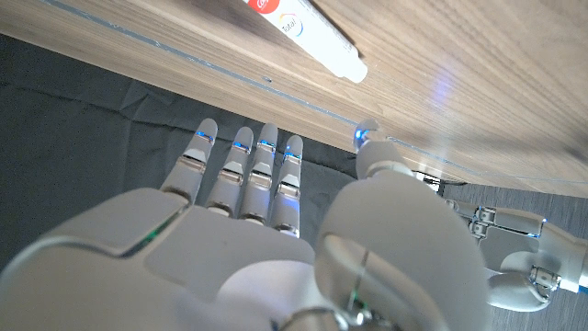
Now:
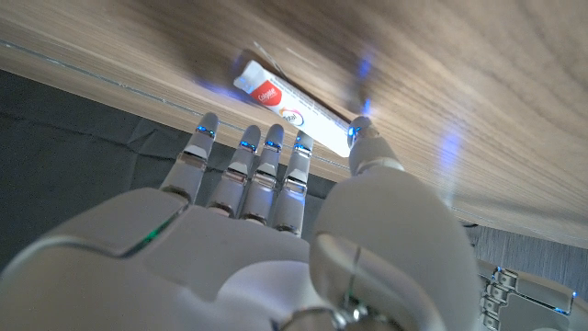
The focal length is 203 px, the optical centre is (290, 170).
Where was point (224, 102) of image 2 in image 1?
[220, 32]
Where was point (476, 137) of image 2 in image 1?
[466, 35]
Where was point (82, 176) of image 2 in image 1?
[76, 144]
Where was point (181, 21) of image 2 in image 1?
out of view
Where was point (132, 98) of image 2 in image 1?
[123, 47]
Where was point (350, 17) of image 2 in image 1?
out of view
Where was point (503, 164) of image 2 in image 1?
[491, 74]
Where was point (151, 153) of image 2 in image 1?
[145, 119]
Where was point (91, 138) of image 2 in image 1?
[81, 104]
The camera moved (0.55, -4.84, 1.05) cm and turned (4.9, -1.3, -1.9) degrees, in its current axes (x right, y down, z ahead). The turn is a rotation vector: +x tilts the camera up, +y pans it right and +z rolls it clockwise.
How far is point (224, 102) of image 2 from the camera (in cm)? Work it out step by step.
Same point in image 1: (220, 32)
Lens distortion: small, but non-square pixels can throw off triangulation
Depth by eye ≈ 20.4 cm
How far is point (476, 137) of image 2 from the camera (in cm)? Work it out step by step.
Same point in image 1: (466, 35)
Lens distortion: small, but non-square pixels can throw off triangulation
Depth by eye ≈ 13.1 cm
